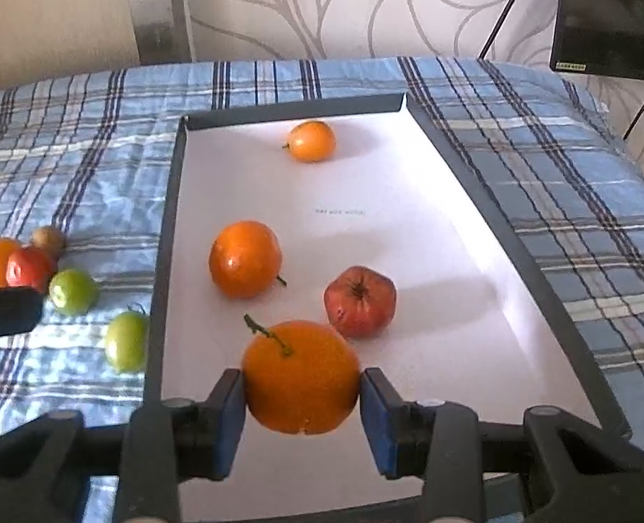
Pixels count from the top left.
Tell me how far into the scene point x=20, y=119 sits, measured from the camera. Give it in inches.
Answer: About 18.0 in.
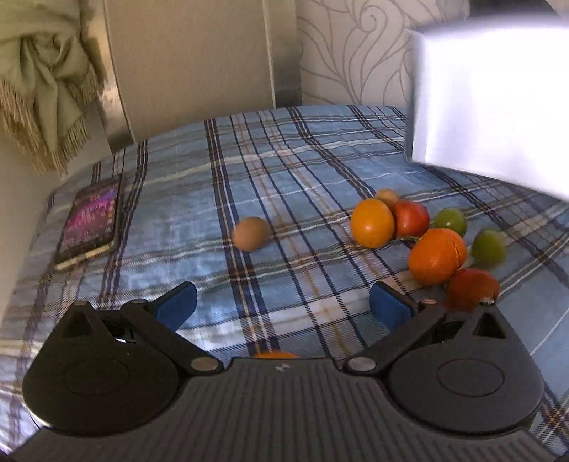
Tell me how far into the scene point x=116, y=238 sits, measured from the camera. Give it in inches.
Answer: About 8.1 in.
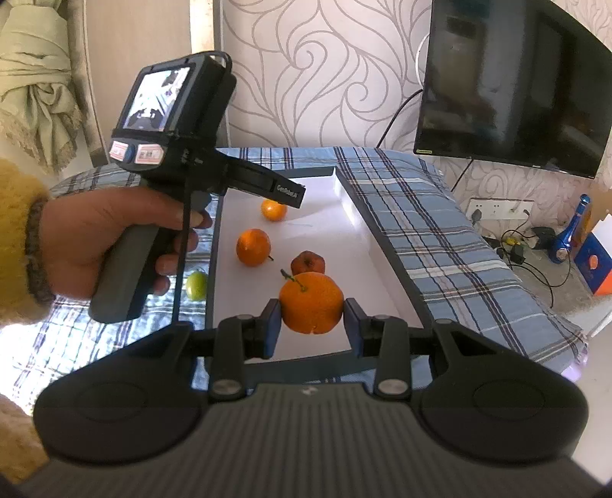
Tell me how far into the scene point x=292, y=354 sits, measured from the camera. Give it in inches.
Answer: About 8.8 in.
